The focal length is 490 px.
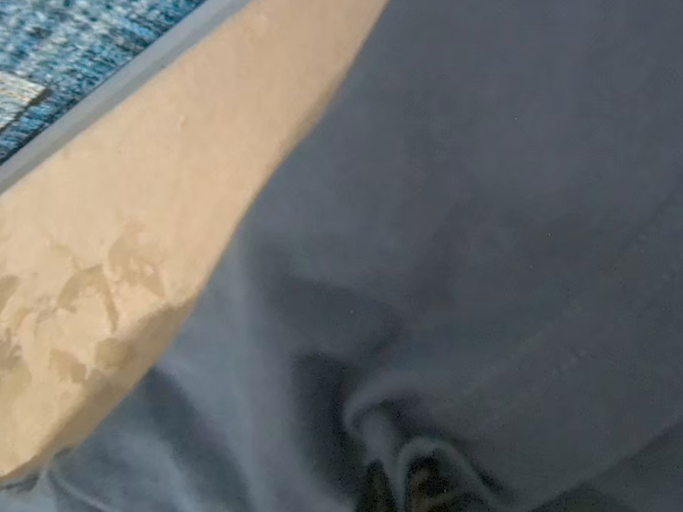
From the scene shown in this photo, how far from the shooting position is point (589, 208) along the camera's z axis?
3.41 inches

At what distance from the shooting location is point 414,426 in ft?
0.353

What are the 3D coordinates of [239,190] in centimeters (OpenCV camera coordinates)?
(-2.6, -1.7, 13.4)

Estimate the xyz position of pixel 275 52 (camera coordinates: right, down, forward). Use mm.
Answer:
(-16, -50, 127)

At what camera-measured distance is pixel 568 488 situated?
9.2cm

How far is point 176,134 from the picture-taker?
14.6 centimetres

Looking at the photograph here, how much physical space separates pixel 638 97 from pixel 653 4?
0.051 feet

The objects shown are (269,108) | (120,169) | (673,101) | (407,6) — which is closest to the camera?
(673,101)

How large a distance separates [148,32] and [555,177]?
0.506ft

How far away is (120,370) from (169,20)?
11.1cm

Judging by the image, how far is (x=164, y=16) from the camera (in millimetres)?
174

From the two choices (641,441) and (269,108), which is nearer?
(641,441)

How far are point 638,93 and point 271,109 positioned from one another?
8.5cm

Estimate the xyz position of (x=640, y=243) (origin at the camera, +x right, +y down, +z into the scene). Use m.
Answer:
(0.054, -0.002, 0.083)

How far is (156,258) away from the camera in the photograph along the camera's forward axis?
152 millimetres

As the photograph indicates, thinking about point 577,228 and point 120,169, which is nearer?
point 577,228

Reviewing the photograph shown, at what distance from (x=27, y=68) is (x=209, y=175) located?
0.097 m

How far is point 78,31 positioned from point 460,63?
0.460 feet

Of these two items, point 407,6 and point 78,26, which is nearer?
point 407,6

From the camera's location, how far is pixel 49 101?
20.4cm

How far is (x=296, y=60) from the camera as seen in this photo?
12.3 centimetres

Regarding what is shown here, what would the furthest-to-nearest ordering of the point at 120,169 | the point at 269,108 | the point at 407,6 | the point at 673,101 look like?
the point at 120,169 → the point at 269,108 → the point at 407,6 → the point at 673,101

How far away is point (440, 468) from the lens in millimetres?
103
